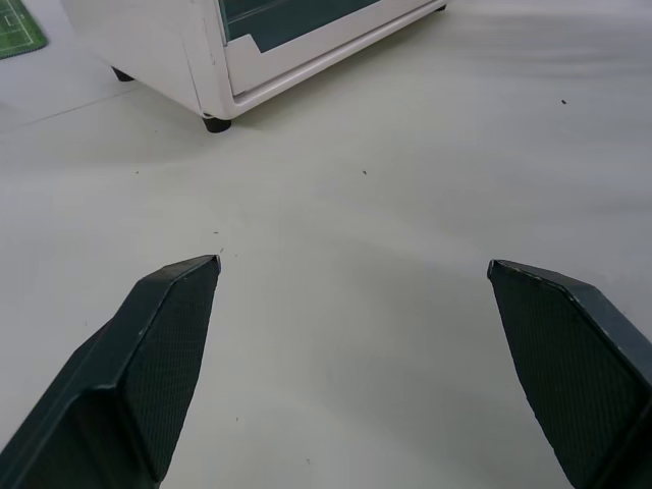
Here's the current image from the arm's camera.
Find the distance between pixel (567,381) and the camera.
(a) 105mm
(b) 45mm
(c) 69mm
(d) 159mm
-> (c) 69mm
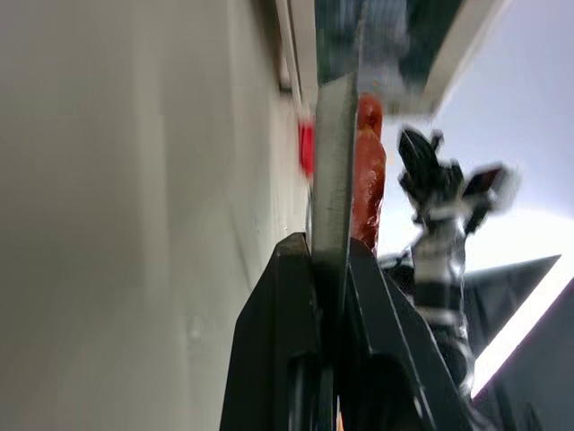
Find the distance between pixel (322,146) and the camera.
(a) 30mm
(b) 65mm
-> (b) 65mm
